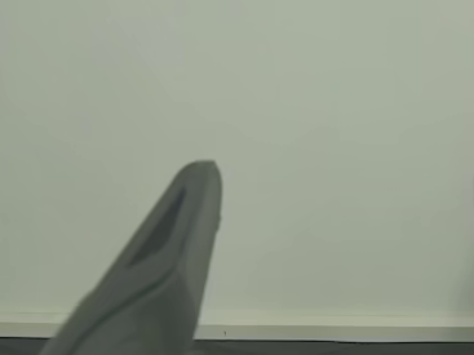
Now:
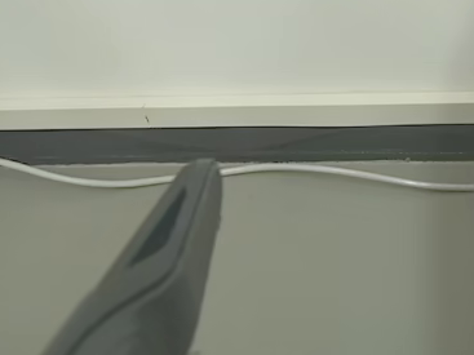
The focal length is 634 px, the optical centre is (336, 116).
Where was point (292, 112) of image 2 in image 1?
[334, 330]
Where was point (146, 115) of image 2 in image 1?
[221, 329]
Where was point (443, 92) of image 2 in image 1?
[451, 316]
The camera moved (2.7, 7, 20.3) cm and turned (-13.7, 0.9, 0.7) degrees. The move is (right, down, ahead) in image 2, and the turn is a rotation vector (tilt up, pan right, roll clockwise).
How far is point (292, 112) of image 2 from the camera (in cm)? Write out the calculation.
Match in image 1: (334, 330)
Lens distortion: small
With the camera's turn undone = (334, 330) rotated by (13.7, -0.9, -0.7) degrees = (326, 171)
Parallax in y = 171 - 112 = 59 px
Pixels from centre = 171 - 116 = 55 px
Depth = (focal length * move down - pixels from centre * move ahead) / parallax = (634 * 7 - 55 * 20.3) / 59 = (4438 - 1116.5) / 59 = 3321.5 / 59 = 56.3 cm
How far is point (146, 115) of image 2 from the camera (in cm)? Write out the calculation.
Match in image 1: (221, 329)
Lens distortion: small
With the camera's turn undone = (221, 329) rotated by (13.7, -0.9, -0.7) degrees = (218, 172)
Parallax in x = 218 - 146 = 72 px
Pixels from centre = 218 - 336 = -118 px
Depth = (focal length * move right - pixels from centre * move ahead) / parallax = (634 * 2.7 - (-118) * 20.3) / 72 = (1711.8 - (-2395.4)) / 72 = 4107.2 / 72 = 57.0 cm
